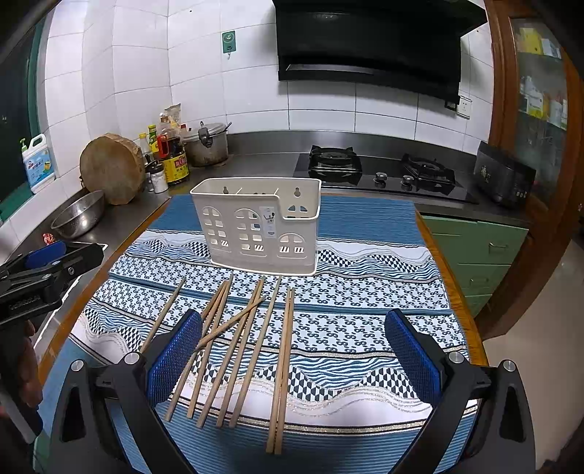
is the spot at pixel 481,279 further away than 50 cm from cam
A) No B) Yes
B)

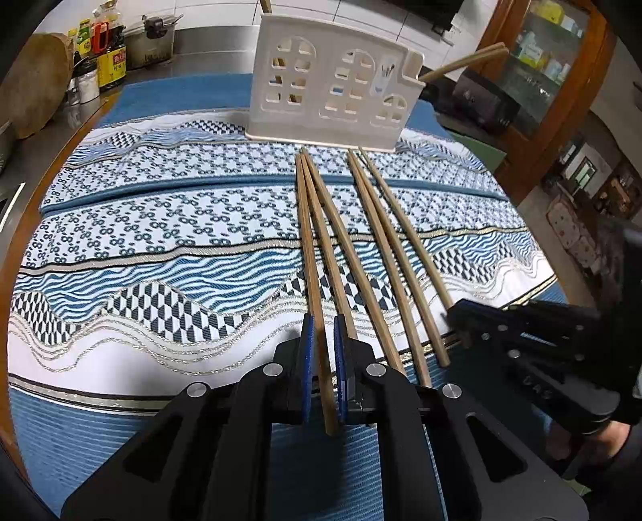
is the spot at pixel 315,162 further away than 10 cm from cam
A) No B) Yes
B)

